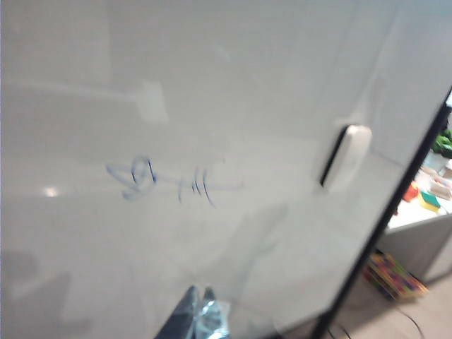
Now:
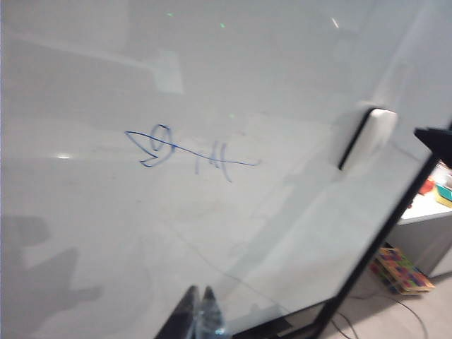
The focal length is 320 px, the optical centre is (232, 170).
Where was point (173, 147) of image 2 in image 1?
[154, 177]
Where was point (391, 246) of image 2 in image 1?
[383, 253]
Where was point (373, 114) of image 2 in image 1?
[348, 132]
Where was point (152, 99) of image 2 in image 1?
[132, 134]
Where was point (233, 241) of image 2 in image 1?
[221, 262]
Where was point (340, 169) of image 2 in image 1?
[322, 185]
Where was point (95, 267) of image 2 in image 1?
[84, 299]
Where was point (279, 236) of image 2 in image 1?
[267, 254]
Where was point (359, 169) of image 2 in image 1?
[340, 183]
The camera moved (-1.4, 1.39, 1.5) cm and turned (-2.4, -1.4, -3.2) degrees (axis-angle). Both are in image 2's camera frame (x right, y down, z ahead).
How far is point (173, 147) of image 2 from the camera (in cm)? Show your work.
Match in image 1: (154, 177)
Lens distortion: small
With the camera's turn undone = (154, 177) rotated by (2.4, 1.4, 3.2) degrees = (162, 159)
Shift in y = 159 - 147 = 12 px
Pixels from centre = 159 - 170 = -11 px
Depth = (focal length × move down - pixels from centre × move ahead) / shift = (320 × 1.39 - (-11) × 1.5) / 12 = (444.8 - (-16.5)) / 12 = 461.3 / 12 = 38.4 cm
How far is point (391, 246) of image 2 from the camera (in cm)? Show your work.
Match in image 1: (383, 253)
Lens distortion: small
With the camera's turn undone = (383, 253) rotated by (2.4, 1.4, 3.2) degrees = (386, 248)
Shift in x = 386 - 391 = -5 px, too small to triangulate
Estimated depth ≈ 183.2 cm
